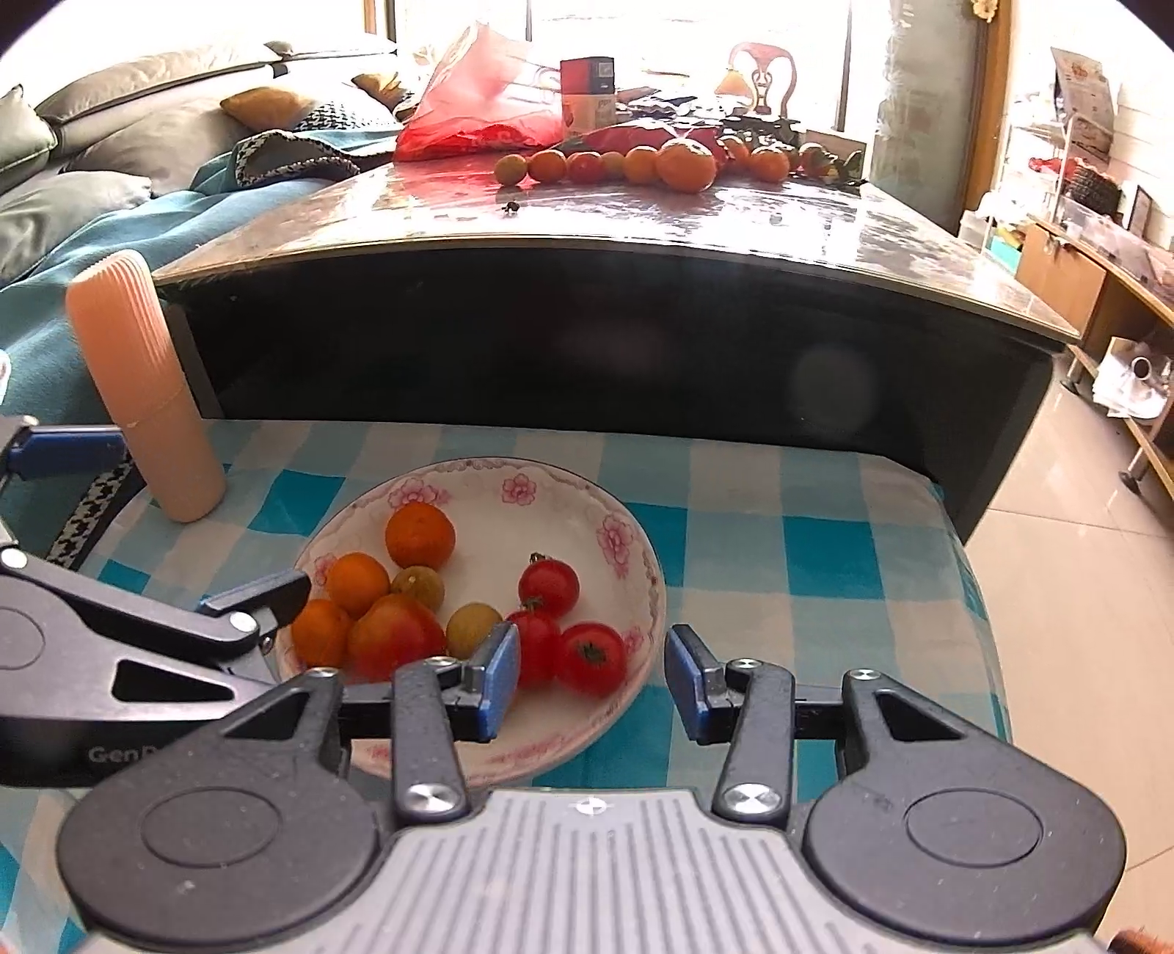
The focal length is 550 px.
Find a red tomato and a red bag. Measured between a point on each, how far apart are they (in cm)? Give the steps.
Red tomato: at (593, 664), depth ≈ 20.4 cm
Red bag: at (483, 100), depth ≈ 55.3 cm
Difference in the image plane ≈ 60.6 cm
Depth difference = 55.3 - 20.4 = 34.9 cm
Straight-line distance = √(difference in the image plane² + depth difference²) = √(60.6² + 34.9²) = 69.9 cm
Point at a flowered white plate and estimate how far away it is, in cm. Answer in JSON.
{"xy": [507, 508], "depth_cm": 30.3}
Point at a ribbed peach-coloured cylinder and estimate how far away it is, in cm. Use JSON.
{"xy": [165, 405], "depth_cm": 25.9}
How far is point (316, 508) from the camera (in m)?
0.328
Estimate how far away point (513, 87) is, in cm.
53.4
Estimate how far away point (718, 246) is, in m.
0.248
